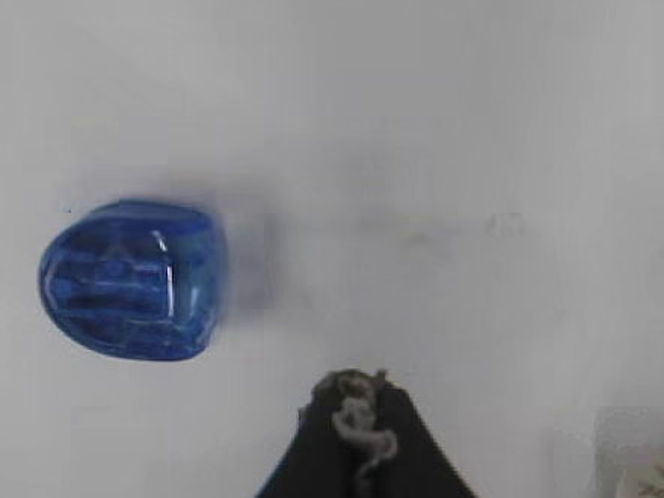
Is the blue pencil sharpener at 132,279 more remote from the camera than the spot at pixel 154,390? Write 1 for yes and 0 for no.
0
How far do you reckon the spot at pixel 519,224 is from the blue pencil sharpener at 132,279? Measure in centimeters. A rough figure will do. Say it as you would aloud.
ten centimetres
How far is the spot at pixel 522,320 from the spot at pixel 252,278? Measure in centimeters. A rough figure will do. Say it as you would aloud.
seven centimetres
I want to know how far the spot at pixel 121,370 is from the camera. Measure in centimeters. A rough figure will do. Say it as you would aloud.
twenty-one centimetres
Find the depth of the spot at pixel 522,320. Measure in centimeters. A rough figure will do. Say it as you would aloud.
nineteen centimetres
